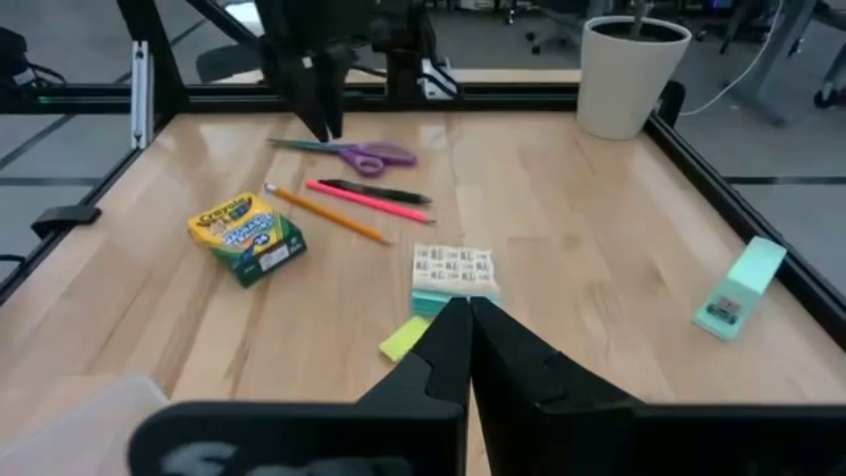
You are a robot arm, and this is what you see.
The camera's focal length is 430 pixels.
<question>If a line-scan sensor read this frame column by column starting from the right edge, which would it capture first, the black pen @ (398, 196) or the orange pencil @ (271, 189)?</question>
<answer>The black pen</answer>
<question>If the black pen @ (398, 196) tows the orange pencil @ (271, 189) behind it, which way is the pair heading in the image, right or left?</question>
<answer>Right</answer>
